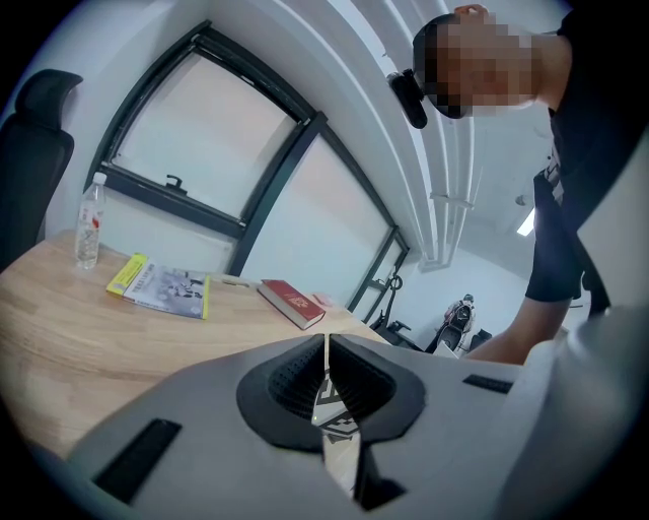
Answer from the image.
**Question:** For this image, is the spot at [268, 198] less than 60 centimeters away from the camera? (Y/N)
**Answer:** N

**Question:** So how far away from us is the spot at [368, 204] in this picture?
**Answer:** 158.7 centimeters

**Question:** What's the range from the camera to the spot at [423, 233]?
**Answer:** 224.4 centimeters

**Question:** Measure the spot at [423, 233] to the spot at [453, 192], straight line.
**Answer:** 120.2 centimeters

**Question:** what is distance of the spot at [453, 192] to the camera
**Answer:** 112.7 centimeters

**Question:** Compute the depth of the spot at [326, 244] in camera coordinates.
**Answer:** 141.6 centimeters

